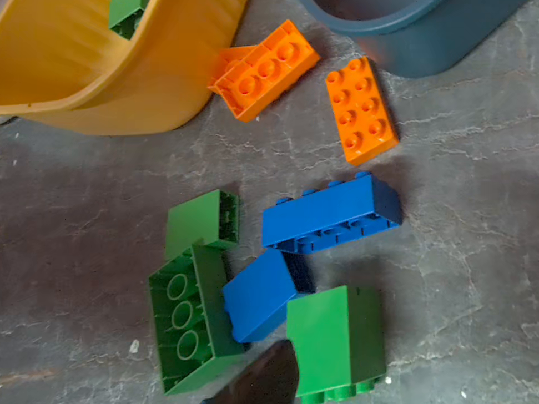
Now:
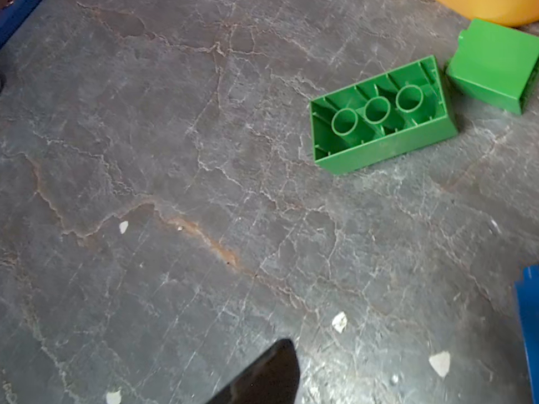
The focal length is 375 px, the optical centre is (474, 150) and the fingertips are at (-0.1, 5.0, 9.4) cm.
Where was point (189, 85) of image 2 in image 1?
out of view
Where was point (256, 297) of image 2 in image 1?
[72, 379]
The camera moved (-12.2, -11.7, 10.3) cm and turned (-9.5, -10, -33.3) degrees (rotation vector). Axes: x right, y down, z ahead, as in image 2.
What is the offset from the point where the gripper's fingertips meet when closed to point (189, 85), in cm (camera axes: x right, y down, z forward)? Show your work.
In image 1: out of view, so can't triangulate
Depth by eye ≈ 23.1 cm
Right of the camera ≈ -17.6 cm
Down from the camera ≈ -3.7 cm
From the fingertips = (right, down, depth) - fingertips = (-17.6, -3.7, 23.1) - (-0.1, 5.0, 9.4) = (-17.5, -8.7, 13.7) cm
Between the fingers? no
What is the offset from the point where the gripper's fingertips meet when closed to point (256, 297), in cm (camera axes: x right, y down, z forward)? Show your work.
In image 1: (72, 379)
Lens distortion: small
With the camera's turn undone = (72, 379) rotated by (9.5, 10, 33.3) degrees = (169, 88)
Shift in y = 88 - 297 = -209 px
Pixels from centre = 88 - 150 = -62 px
Depth = (focal length × move down - pixels from centre × move ahead) / shift = (375 × (-11.7) - (-62) × 10.3) / (-209) = (-4387.5 - (-638.6)) / (-209) = -3748.9 / (-209) = 17.9 cm
Right of the camera ≈ -10.5 cm
Down from the camera ≈ 6.6 cm
From the fingertips = (right, down, depth) - fingertips = (-10.5, 6.6, 17.9) - (-0.1, 5.0, 9.4) = (-10.4, 1.6, 8.5) cm
Between the fingers? no
